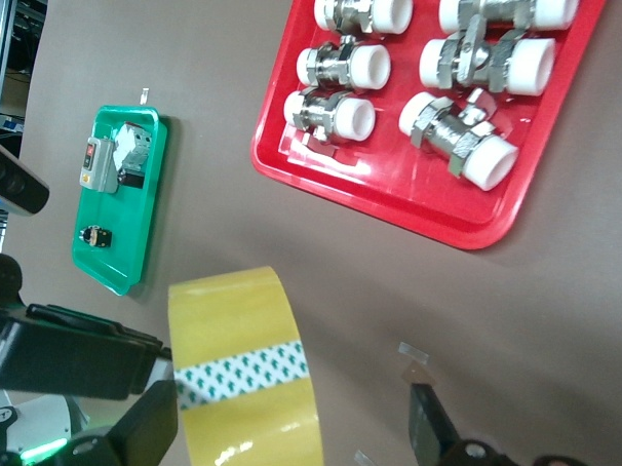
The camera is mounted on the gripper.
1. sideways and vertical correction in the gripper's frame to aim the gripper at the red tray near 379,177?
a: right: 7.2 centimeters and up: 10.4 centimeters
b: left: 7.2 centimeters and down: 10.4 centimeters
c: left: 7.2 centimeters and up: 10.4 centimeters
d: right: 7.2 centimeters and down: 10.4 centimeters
a
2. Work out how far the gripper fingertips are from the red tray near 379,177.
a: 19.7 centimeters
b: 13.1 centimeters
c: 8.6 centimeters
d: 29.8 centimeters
d
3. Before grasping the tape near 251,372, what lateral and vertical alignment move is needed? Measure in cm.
Left: 1.9 centimeters and up: 0.8 centimeters
